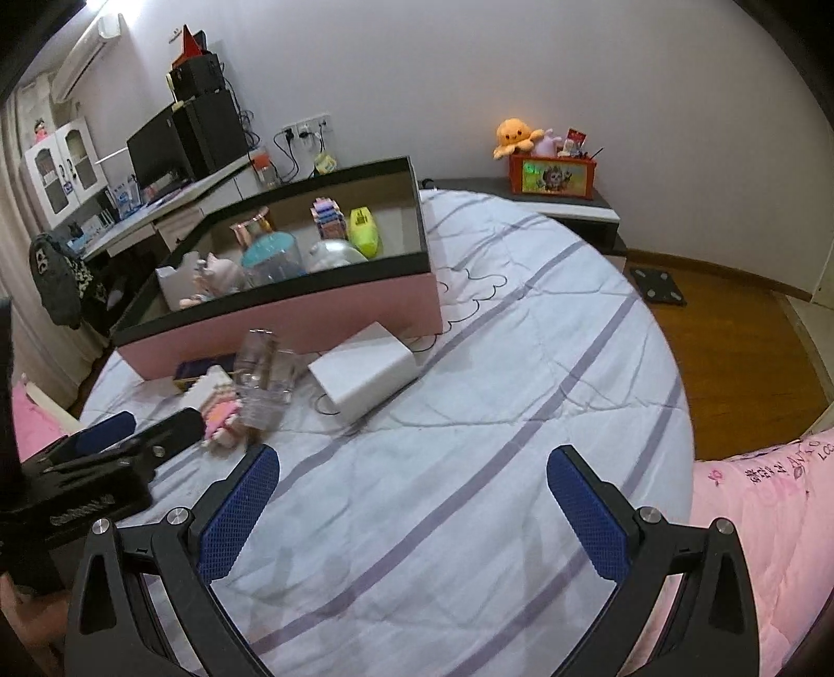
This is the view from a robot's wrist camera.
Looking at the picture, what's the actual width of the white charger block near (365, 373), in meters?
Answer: Something like 0.049 meters.
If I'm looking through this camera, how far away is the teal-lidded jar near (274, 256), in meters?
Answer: Somewhere near 0.236 meters.
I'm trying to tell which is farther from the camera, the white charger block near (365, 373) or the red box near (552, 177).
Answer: Looks like the red box.
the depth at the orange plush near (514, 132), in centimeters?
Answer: Its depth is about 90.2 centimeters.
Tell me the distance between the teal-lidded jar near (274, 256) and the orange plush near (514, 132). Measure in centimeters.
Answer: Close to 109.5 centimeters.
